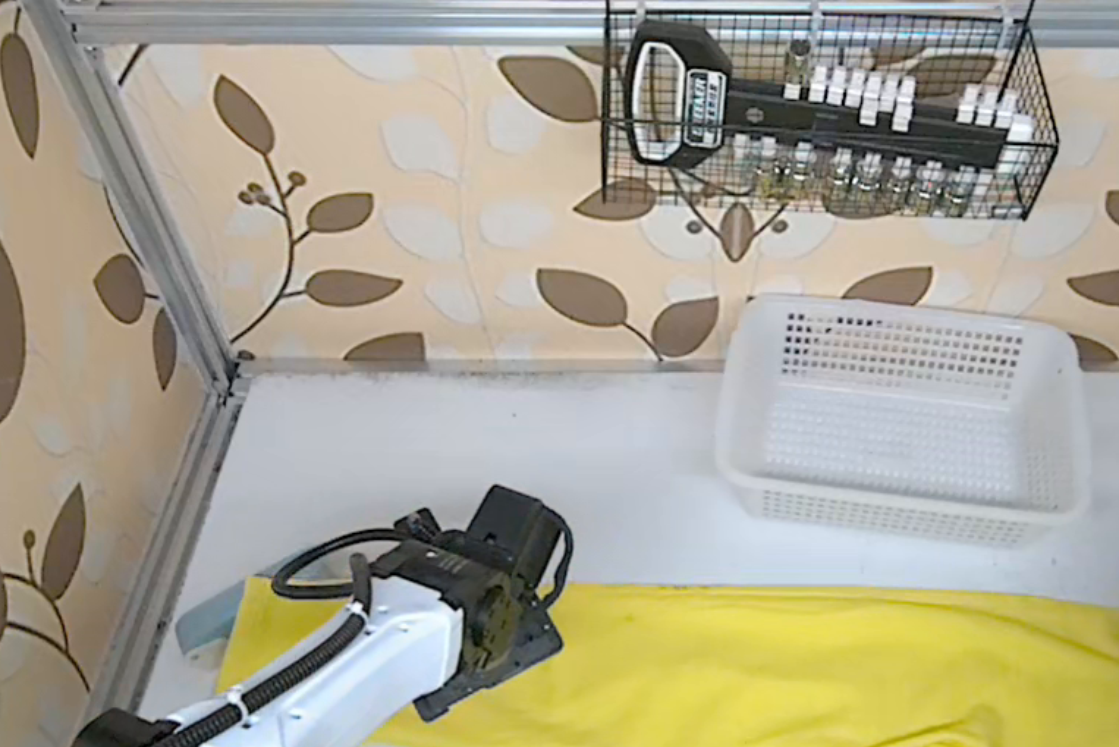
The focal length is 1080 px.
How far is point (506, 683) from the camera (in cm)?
83.7
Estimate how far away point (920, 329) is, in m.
1.144
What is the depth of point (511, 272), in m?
1.172
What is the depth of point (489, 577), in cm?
65.6
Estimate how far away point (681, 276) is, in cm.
117.1
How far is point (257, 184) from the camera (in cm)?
108.6
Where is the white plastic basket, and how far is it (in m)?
(871, 417), 1.182 m
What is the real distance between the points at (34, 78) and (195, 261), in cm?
25.7
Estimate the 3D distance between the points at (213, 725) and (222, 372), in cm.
86.6
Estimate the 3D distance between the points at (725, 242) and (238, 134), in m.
0.492
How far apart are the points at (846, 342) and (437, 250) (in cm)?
44.8
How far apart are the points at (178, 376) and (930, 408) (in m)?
0.830
